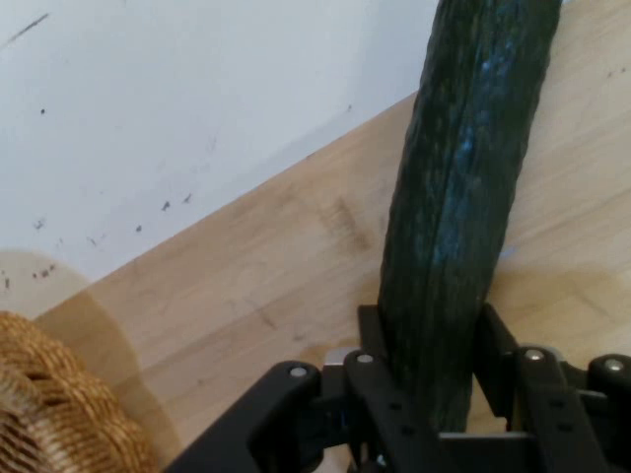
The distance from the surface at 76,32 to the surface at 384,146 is 15.5 cm.
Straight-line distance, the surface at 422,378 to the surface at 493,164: 6.3 cm.
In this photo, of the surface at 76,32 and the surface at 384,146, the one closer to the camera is the surface at 384,146.
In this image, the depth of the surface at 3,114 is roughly 28.7 cm.
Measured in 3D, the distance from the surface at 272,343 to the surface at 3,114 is 17.2 cm.
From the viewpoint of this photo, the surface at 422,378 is 17.1 cm away.
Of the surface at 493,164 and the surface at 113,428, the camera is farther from the surface at 113,428.
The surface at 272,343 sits 24.0 cm from the camera.
